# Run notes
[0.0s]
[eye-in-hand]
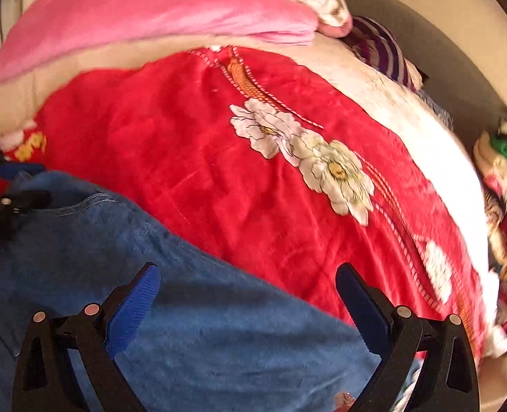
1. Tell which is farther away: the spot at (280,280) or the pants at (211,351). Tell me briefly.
Probably the spot at (280,280).
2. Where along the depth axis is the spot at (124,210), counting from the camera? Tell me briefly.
Around 4.9 inches.
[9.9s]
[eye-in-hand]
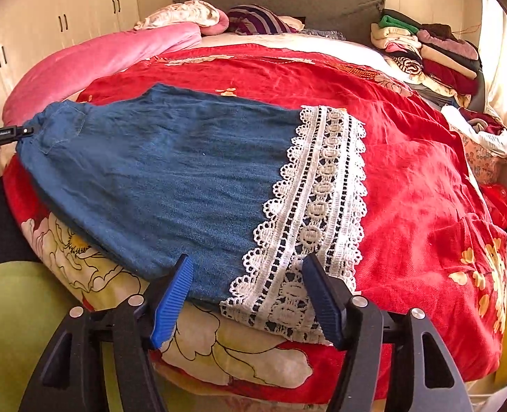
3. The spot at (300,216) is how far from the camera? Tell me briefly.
Around 5.3 inches.
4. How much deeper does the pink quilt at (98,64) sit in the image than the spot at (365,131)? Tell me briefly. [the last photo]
Estimated 13.0 inches.
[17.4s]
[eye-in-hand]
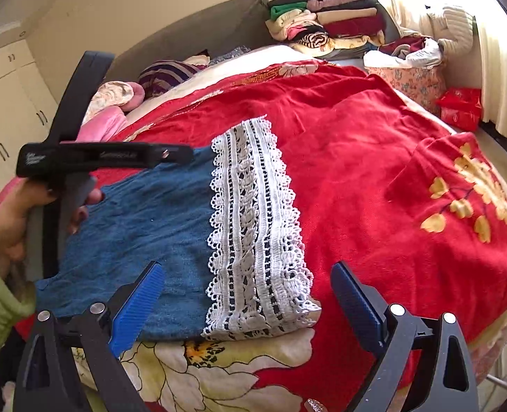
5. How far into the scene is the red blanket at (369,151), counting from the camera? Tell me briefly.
Looks like 6.6 inches.
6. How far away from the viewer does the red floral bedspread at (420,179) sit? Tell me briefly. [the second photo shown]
6.6 inches from the camera.
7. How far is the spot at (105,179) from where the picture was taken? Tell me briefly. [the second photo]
About 6.6 inches.
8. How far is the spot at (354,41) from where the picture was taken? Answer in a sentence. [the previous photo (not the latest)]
The depth is 52.9 inches.
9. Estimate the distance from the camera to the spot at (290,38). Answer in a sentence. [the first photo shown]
The camera is 20.8 inches from the spot at (290,38).
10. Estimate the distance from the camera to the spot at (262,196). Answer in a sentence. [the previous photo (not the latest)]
It's about 5.8 inches away.
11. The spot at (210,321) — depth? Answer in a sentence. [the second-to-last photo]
I'd estimate 4.2 inches.
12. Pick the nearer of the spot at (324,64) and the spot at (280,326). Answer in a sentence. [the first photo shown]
That's the spot at (280,326).
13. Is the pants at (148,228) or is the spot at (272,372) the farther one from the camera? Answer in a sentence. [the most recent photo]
The pants at (148,228) are the more distant one.
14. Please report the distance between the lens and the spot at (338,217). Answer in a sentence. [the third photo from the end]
That's 8.0 inches.
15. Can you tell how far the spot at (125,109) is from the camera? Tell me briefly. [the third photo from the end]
Looks like 6.9 inches.
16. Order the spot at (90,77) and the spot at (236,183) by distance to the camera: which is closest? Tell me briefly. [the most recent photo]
The spot at (90,77), by the look of it.
